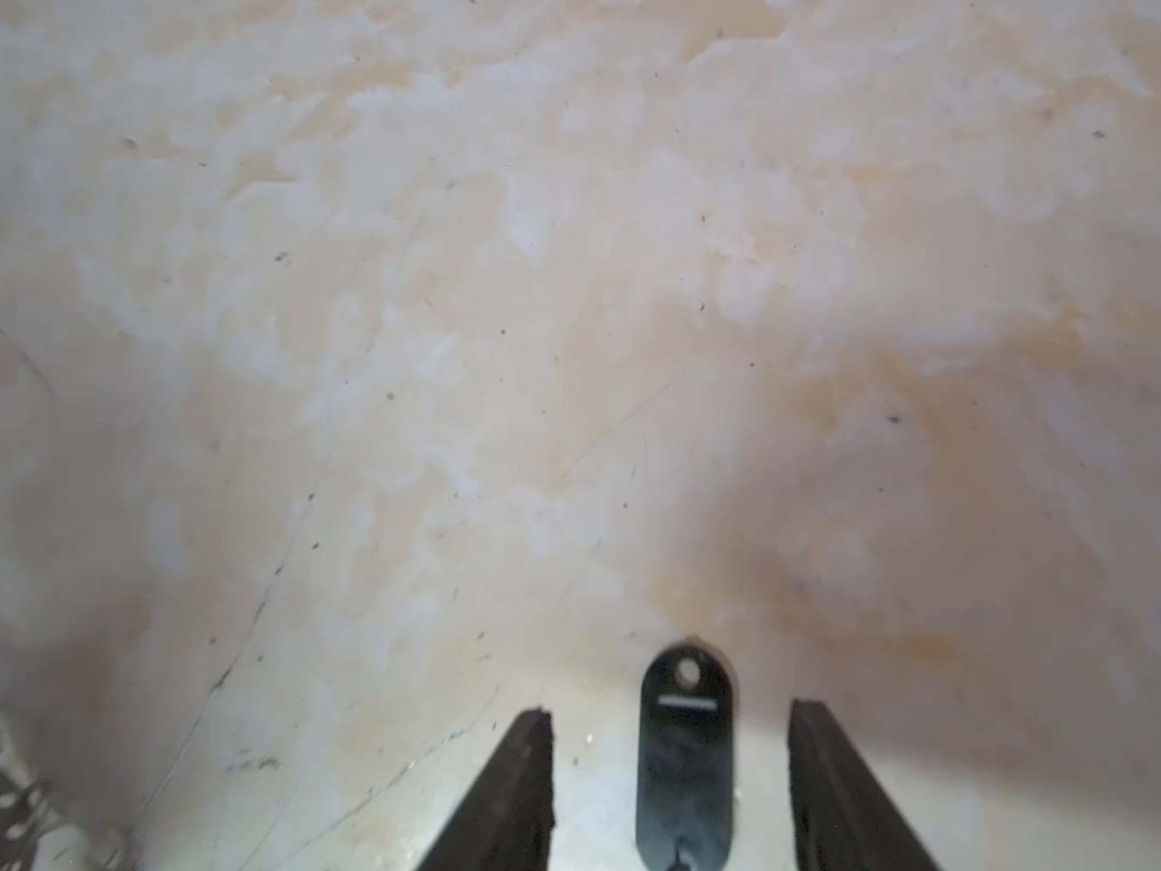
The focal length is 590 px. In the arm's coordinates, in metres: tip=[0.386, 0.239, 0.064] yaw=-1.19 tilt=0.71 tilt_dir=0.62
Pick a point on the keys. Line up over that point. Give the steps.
Keys: at (683, 762)
Where the gripper would land: (700, 694)
Gap right in the image ≈ -0.005 m
Gap up in the image ≈ -0.014 m
Image right, in the arm's axes = (cos(yaw), sin(yaw)) = (cos(-1.19), sin(-1.19)) = (0.372, -0.928)
Image up, in the arm's axes = (-sin(yaw), cos(yaw)) = (0.928, 0.372)
Move = gap right * image right + gap up * image up = -0.005 * (0.372, -0.928) + (-0.014) * (0.928, 0.372) = (-0.015, -0.001) m
New position = tip + move = (0.386, 0.239) + (-0.015, -0.001) = (0.371, 0.238) m
Distance to move = sqrt((-0.015)^2 + (-0.001)^2) = 0.015 m
Lined up before moving (within 0.02 m)? 0.015 < 0.02, so yes
